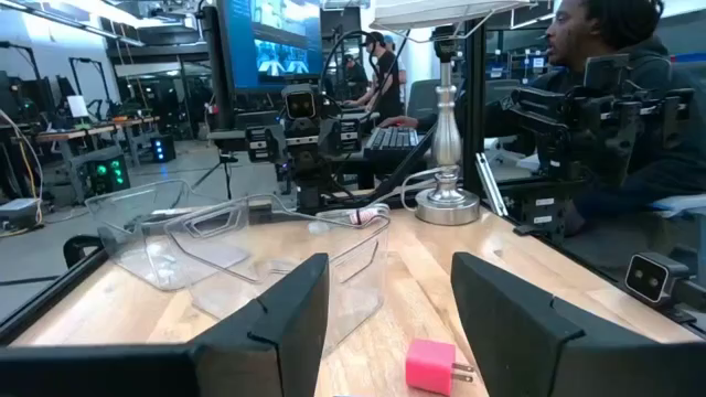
In the comparison between the point at x=156, y=109 and the point at x=235, y=110, the closer to the camera is the point at x=235, y=110.
The point at x=440, y=149 appears at a camera distance of 0.666 m.
The distance between the camera and the point at x=394, y=191 comes out to 0.764 m.
Relative to the point at x=446, y=51, the point at x=190, y=127 is further back by 4.750 m.
The point at x=125, y=95 sits 5.058 m from the camera.
Going straight from the point at x=394, y=191 to the point at x=446, y=51 covers 0.292 m.
The segment joining the point at x=190, y=127 and the point at x=156, y=109 has a length of 0.522 m.
The direct distance between the point at x=440, y=149 and the point at x=125, y=95 works out to 5.768 m.
